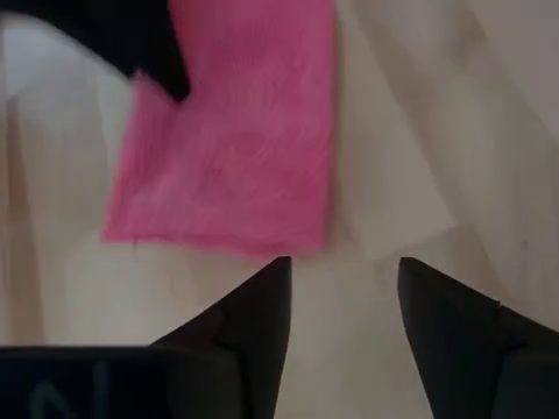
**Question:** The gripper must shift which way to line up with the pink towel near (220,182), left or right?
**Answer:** left

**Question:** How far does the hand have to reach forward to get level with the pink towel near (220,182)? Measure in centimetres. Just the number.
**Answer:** 7.2

